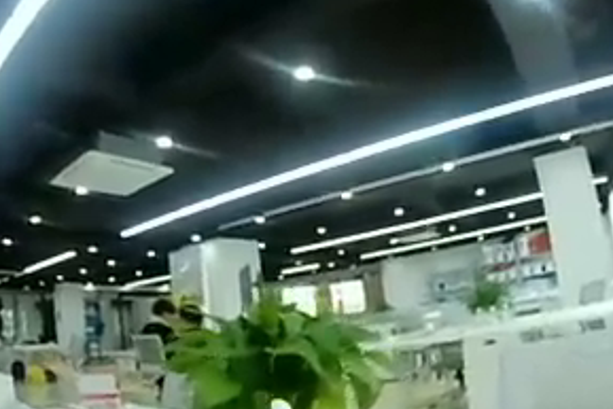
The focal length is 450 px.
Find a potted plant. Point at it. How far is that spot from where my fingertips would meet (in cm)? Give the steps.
Where the fingertips would meet: at (336, 407), depth ~ 12.8 cm
Potted plant: at (281, 354), depth ~ 63.2 cm
Forward = object depth - fingertip depth = 63.2 - 12.8 = 50.4 cm
Right of the fingertips ~ -3.8 cm
Down from the fingertips ~ 13.5 cm
Total distance = sqrt(forward**2 + right**2 + down**2) = sqrt(50.4**2 + (-3.8)**2 + 13.5**2) = 52.3 cm
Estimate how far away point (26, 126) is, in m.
3.279
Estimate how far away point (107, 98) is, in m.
3.153
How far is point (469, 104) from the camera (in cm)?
363.8
